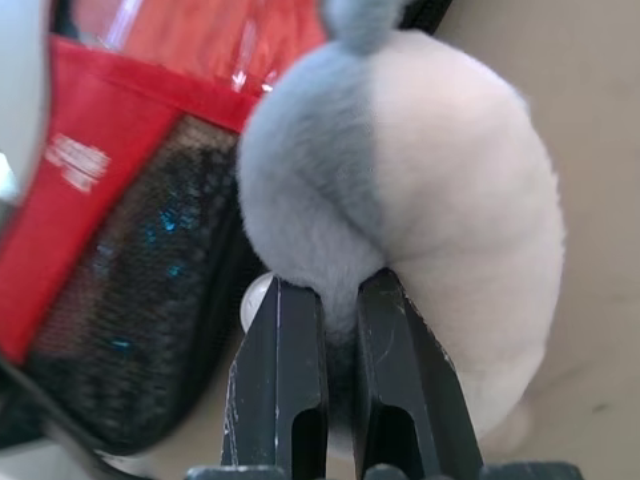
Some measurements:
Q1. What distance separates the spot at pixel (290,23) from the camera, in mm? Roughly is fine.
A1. About 151 millimetres.

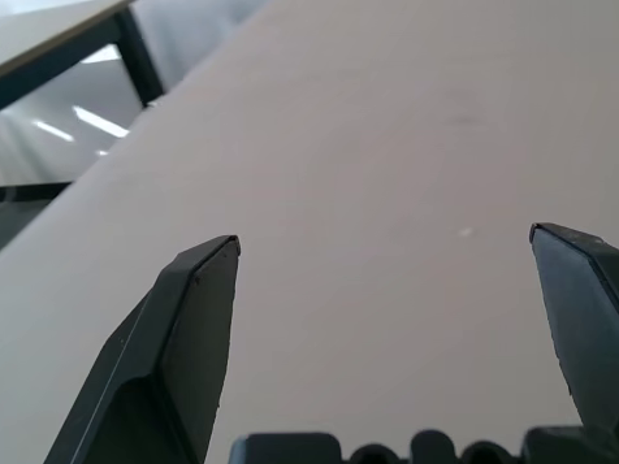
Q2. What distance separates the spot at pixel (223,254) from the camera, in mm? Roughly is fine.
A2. About 115 millimetres.

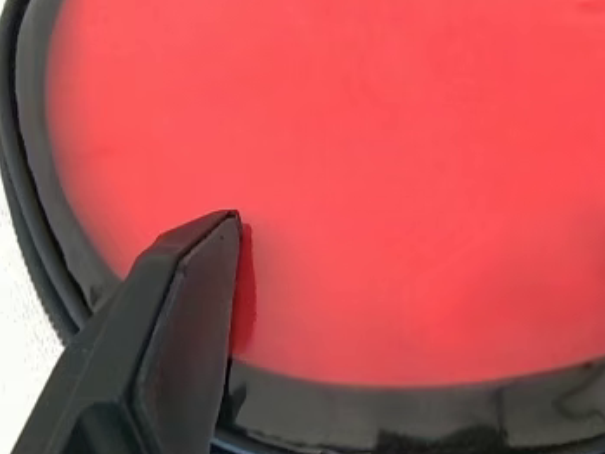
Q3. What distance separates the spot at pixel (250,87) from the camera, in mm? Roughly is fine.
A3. About 146 millimetres.

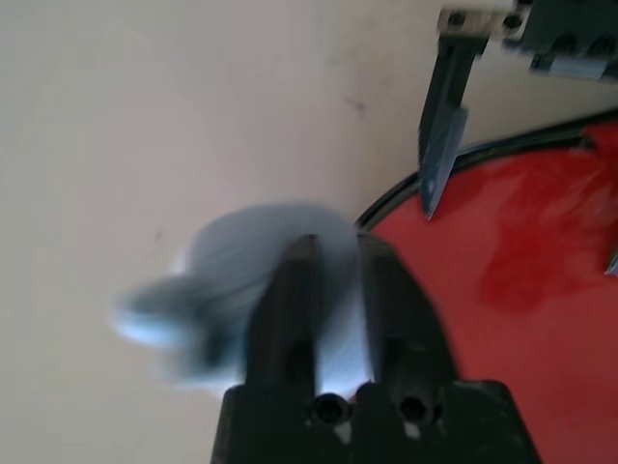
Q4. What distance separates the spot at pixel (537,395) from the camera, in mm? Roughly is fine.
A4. About 159 millimetres.

